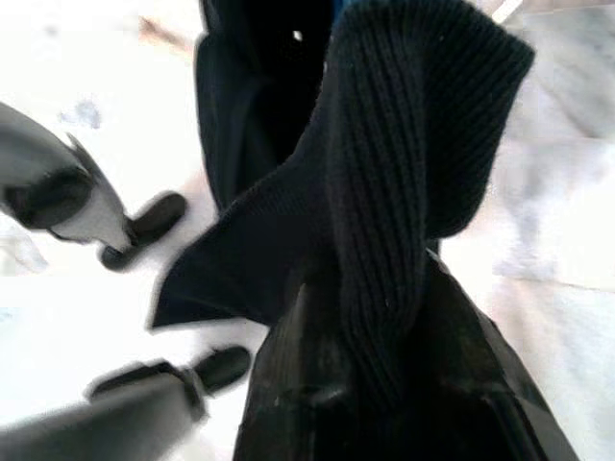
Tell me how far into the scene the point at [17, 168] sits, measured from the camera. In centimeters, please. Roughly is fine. The depth is 35 centimeters.
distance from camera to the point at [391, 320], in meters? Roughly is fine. The camera is 0.06 meters from the point at [391, 320].
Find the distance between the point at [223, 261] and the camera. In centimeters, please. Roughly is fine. The point at [223, 261] sits about 12 centimeters away.
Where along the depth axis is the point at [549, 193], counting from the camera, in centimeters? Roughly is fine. The camera is 78 centimeters from the point at [549, 193].
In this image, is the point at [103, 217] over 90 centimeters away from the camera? No
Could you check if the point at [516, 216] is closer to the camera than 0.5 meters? No
